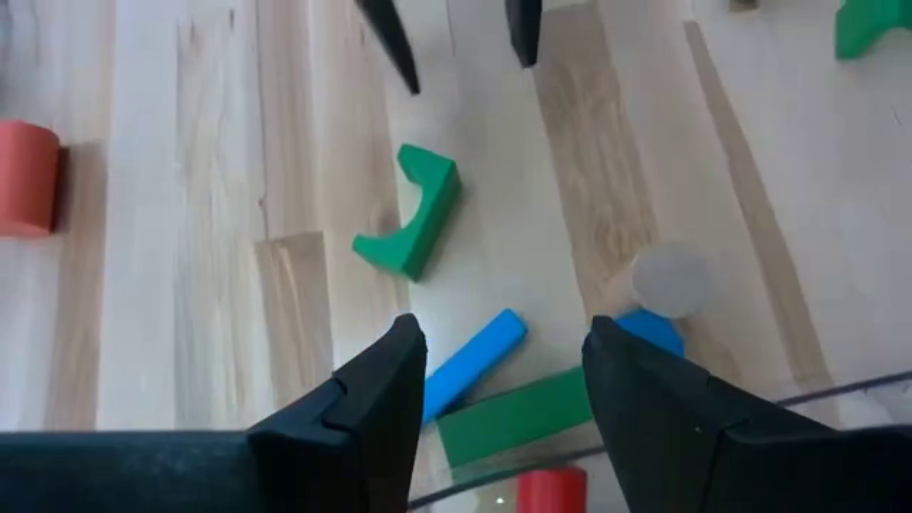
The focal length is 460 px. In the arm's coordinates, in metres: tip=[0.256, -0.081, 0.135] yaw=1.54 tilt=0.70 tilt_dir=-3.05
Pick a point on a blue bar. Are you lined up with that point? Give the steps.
Blue bar: at (470, 362)
Spot straight below the gripper: (507, 386)
Gap right in the picture ~ -0.016 m
Gap up in the picture ~ 0.009 m
Picture right, in the arm's axes = (cos(yaw), sin(yaw)) = (cos(1.54), sin(1.54)) = (0.031, 1.000)
Picture up, in the arm's axes = (-sin(yaw), cos(yaw)) = (-1.000, 0.031)
Move = gap right * picture right + gap up * picture up = -0.016 * (0.031, 1.000) + 0.009 * (-1.000, 0.031) = (-0.009, -0.016) m
New position = tip + move = (0.256, -0.081) + (-0.009, -0.016) = (0.247, -0.097) m
Length of the move = sqrt((-0.009)**2 + (-0.016)**2) = 0.018 m
Lined up (within 0.02 m)? 0.018 < 0.02, so yes
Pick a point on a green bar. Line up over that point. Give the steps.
Green bar: at (515, 418)
Spot straight below the gripper: (507, 386)
Gap right in the picture ~ 0.002 m
Gap up in the picture ~ -0.015 m
Picture right, in the arm's axes = (cos(yaw), sin(yaw)) = (cos(1.54), sin(1.54)) = (0.031, 1.000)
Picture up, in the arm's axes = (-sin(yaw), cos(yaw)) = (-1.000, 0.031)
Move = gap right * picture right + gap up * picture up = 0.002 * (0.031, 1.000) + (-0.015) * (-1.000, 0.031) = (0.015, 0.002) m
New position = tip + move = (0.256, -0.081) + (0.015, 0.002) = (0.271, -0.079) m
Length of the move = sqrt(0.015**2 + 0.002**2) = 0.015 m
Lined up before the move (within 0.02 m)? 0.015 < 0.02, so yes
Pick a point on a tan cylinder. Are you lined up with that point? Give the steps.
Tan cylinder: at (670, 278)
Spot straight below the gripper: (507, 386)
Gap right in the picture ~ 0.062 m
Gap up in the picture ~ 0.034 m
Picture right, in the arm's axes = (cos(yaw), sin(yaw)) = (cos(1.54), sin(1.54)) = (0.031, 1.000)
Picture up, in the arm's axes = (-sin(yaw), cos(yaw)) = (-1.000, 0.031)
Move = gap right * picture right + gap up * picture up = 0.062 * (0.031, 1.000) + 0.034 * (-1.000, 0.031) = (-0.032, 0.063) m
New position = tip + move = (0.256, -0.081) + (-0.032, 0.063) = (0.224, -0.018) m
Length of the move = sqrt((-0.032)**2 + 0.063**2) = 0.071 m
Lined up (within 0.02 m)? 0.071 >= 0.02, so no
